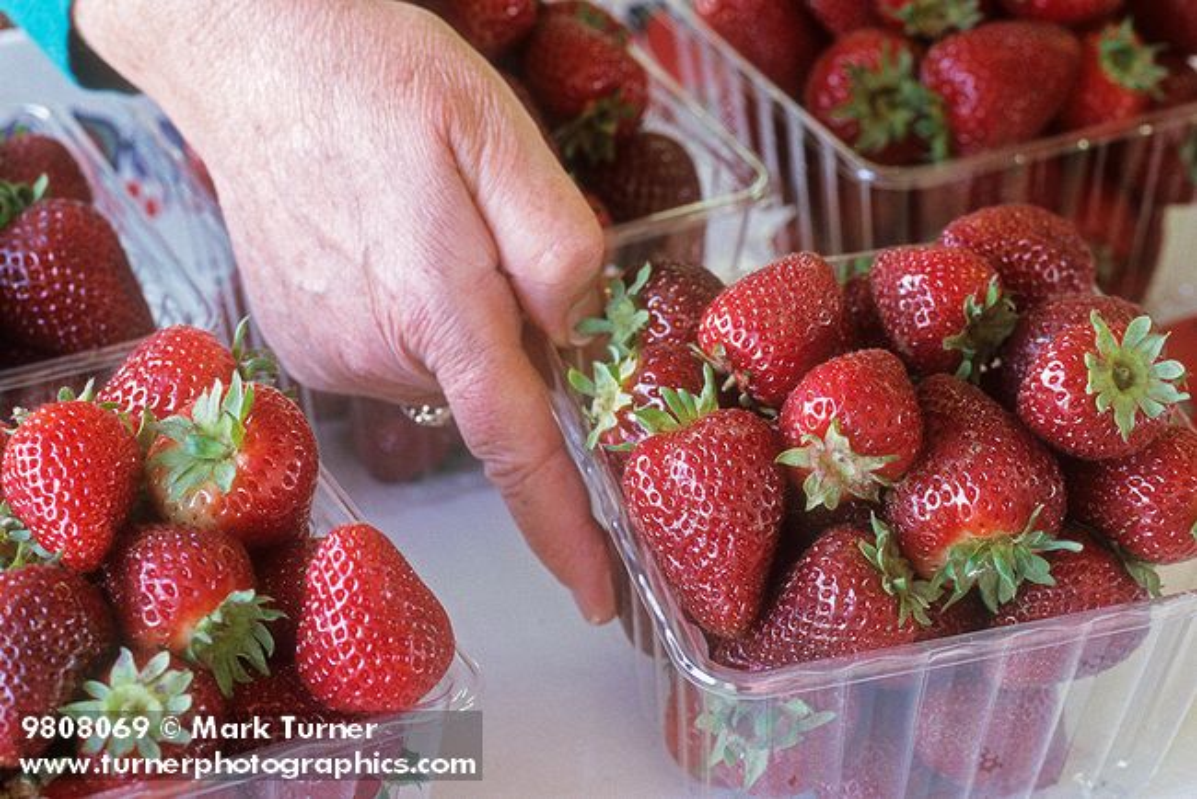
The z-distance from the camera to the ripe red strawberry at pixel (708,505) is 46.1 centimetres.
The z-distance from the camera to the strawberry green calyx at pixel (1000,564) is 46.2 centimetres.
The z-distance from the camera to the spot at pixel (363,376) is 55.7 centimetres.
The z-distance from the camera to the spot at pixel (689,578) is 46.9 centimetres.
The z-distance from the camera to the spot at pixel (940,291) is 49.1 centimetres.
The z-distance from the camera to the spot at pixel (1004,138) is 66.1 centimetres.
